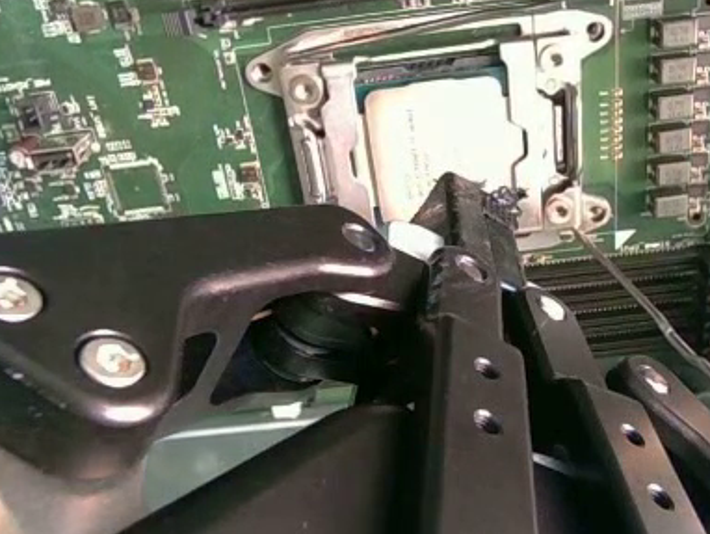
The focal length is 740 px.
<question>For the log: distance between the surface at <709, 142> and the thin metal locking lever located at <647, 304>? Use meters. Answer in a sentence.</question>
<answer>distance from the surface at <709, 142> to the thin metal locking lever located at <647, 304> is roughly 0.053 m</answer>
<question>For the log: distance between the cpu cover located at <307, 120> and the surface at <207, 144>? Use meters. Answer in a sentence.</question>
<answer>distance from the cpu cover located at <307, 120> to the surface at <207, 144> is roughly 0.032 m</answer>
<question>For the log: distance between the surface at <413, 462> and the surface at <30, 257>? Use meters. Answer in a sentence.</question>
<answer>distance from the surface at <413, 462> to the surface at <30, 257> is roughly 0.047 m</answer>
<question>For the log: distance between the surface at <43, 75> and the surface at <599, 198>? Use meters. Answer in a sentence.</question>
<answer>distance from the surface at <43, 75> to the surface at <599, 198> is roughly 0.167 m</answer>
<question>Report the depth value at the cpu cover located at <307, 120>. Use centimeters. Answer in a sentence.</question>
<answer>Relative to the camera, the cpu cover located at <307, 120> sits at a depth of 21.3 cm.</answer>
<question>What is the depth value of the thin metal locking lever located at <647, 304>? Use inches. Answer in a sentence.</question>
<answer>The distance from the camera to the thin metal locking lever located at <647, 304> is 8.9 in.</answer>
